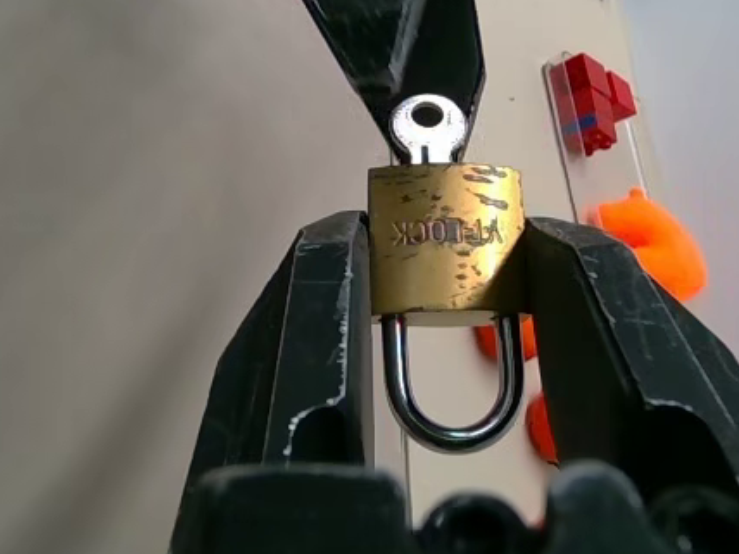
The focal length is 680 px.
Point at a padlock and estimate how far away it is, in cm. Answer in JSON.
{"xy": [446, 221], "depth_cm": 10.1}
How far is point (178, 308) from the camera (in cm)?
23.1
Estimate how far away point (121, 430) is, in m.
0.204
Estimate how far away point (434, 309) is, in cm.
9.6
